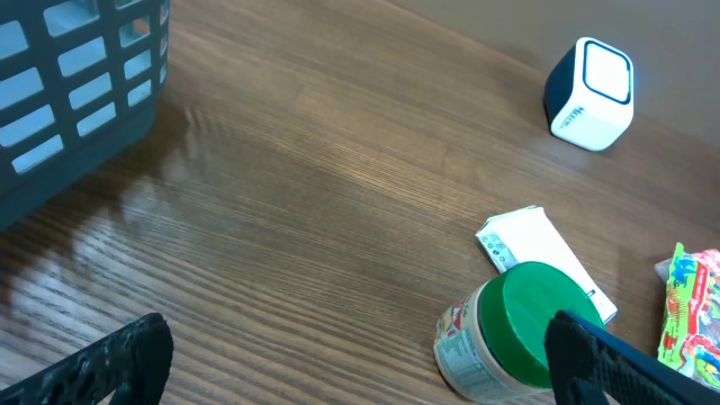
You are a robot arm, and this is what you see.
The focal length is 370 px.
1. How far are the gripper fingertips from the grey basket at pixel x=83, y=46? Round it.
About 19 cm straight-line.
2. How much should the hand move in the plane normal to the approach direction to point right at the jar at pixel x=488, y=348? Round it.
In the tool frame, pointing the fingers straight at the jar at pixel x=488, y=348 calls for a shift of 7 cm to the right and 9 cm down.
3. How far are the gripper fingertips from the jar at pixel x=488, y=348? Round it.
About 13 cm straight-line.
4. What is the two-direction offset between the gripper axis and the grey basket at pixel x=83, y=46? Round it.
It's 14 cm to the left and 6 cm up.
